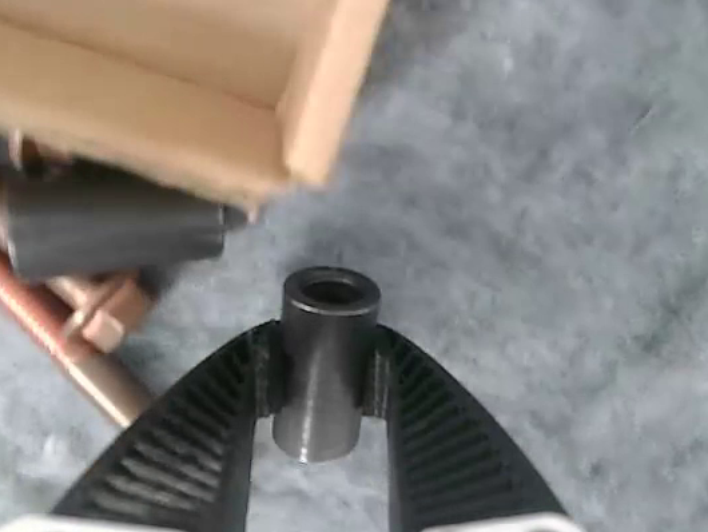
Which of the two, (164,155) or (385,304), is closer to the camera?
(164,155)

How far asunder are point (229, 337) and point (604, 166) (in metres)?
0.086

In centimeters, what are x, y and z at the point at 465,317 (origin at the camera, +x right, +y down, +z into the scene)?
(2.4, 1.1, 13.1)

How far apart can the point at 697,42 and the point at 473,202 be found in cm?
5.1

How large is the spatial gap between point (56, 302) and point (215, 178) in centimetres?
6.1

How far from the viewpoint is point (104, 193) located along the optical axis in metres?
0.105

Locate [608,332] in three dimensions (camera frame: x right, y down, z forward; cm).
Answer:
(5.6, 1.4, 13.2)

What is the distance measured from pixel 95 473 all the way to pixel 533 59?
3.99 inches

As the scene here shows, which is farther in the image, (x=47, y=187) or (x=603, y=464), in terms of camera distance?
(x=603, y=464)

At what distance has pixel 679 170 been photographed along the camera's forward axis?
120mm

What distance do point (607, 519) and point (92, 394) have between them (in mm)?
122

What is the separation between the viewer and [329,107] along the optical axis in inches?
2.95

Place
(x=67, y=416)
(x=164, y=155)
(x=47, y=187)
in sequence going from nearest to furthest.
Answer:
(x=164, y=155), (x=47, y=187), (x=67, y=416)

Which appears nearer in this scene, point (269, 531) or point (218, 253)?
point (218, 253)

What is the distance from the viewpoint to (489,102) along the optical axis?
0.380 ft

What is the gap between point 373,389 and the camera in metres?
0.119

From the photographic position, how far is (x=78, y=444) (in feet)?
0.462

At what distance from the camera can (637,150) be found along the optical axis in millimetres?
119

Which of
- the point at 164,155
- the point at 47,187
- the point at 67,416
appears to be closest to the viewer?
the point at 164,155

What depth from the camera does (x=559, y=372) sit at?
0.135 meters

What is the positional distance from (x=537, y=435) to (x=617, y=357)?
2.5cm

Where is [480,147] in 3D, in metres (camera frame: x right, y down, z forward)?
(0.025, -0.024, 0.119)

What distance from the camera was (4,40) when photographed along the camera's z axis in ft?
0.335
